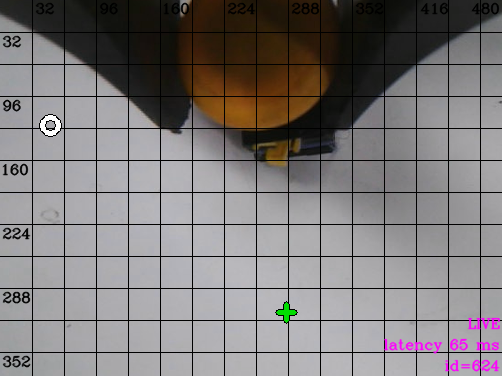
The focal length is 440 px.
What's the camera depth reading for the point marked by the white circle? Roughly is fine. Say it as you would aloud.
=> Twenty centimetres
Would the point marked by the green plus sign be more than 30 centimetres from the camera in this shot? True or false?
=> False
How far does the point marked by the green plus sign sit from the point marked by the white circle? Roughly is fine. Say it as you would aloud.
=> Thirteen centimetres
